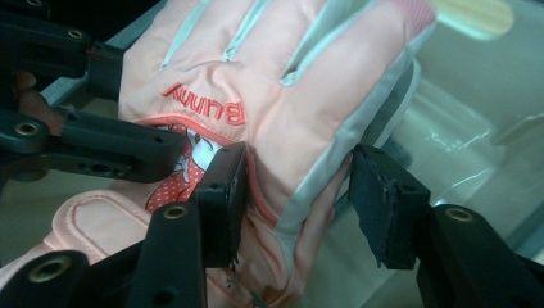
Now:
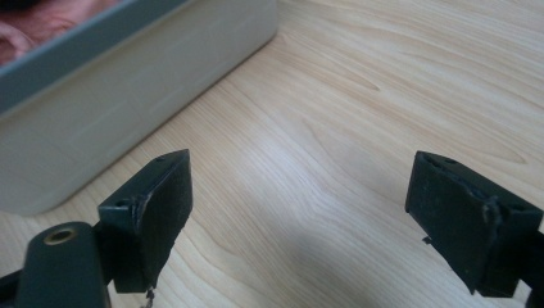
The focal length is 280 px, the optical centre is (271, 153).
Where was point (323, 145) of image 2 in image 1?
out of view
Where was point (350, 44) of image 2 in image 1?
out of view
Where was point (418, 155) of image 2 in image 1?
on the gripper
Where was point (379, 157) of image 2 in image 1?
out of view
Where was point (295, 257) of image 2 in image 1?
out of view
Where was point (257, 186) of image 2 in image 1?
out of view
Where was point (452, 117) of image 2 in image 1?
out of view
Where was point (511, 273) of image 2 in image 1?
on the gripper
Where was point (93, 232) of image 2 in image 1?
on the gripper
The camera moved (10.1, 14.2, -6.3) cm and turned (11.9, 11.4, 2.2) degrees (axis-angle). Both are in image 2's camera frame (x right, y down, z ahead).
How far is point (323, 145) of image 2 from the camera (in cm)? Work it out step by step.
Same point in image 1: out of view, so can't triangulate
Estimated depth ≈ 18.5 cm
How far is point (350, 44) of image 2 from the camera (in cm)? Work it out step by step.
Same point in image 1: out of view, so can't triangulate
Estimated depth ≈ 23.6 cm
